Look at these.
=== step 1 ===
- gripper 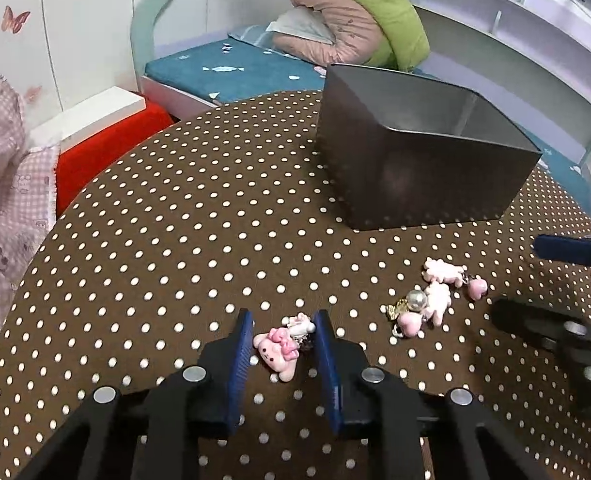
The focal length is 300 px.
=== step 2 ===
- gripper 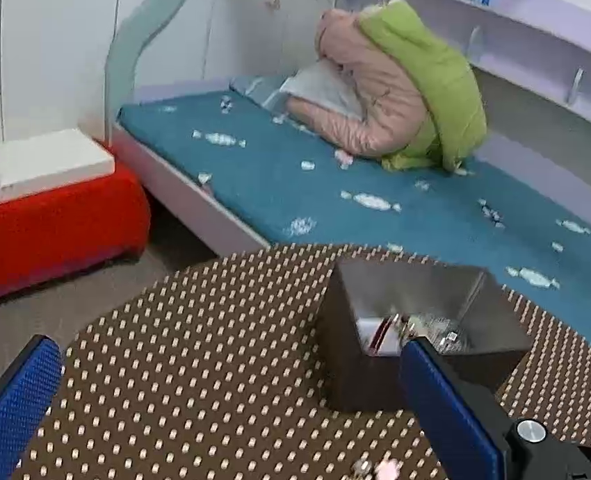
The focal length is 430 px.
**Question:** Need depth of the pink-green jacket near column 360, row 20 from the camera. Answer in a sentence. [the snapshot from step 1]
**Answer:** From where the picture was taken, the pink-green jacket near column 360, row 20 is about 95.3 cm away.

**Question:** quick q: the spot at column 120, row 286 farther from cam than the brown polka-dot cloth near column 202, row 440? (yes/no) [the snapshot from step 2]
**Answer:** Yes.

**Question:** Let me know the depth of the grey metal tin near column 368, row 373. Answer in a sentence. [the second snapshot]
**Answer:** Looking through the camera, the grey metal tin near column 368, row 373 is about 25.3 cm away.

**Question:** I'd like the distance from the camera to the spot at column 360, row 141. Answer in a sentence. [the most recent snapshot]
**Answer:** By my estimate, the spot at column 360, row 141 is 136.3 cm from the camera.

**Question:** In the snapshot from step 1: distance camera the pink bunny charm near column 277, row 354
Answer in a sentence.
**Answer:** The estimated depth of the pink bunny charm near column 277, row 354 from the camera is 11.7 cm.

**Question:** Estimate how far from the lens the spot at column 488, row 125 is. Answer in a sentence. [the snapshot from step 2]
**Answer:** Seen from the camera, the spot at column 488, row 125 lies at a depth of 162.2 cm.

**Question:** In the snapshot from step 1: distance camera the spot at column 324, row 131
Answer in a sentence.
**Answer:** The z-distance from the camera to the spot at column 324, row 131 is 20.2 cm.

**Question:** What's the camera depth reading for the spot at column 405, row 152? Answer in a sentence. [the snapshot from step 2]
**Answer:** Relative to the camera, the spot at column 405, row 152 sits at a depth of 138.3 cm.

